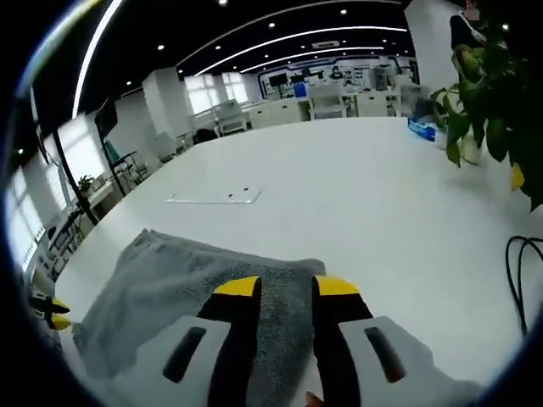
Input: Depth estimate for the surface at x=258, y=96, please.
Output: 567.3 centimetres
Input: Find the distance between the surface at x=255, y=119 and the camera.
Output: 256.8 centimetres
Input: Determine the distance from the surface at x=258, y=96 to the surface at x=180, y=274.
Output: 666.1 centimetres
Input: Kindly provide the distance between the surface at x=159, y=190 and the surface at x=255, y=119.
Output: 237.6 centimetres
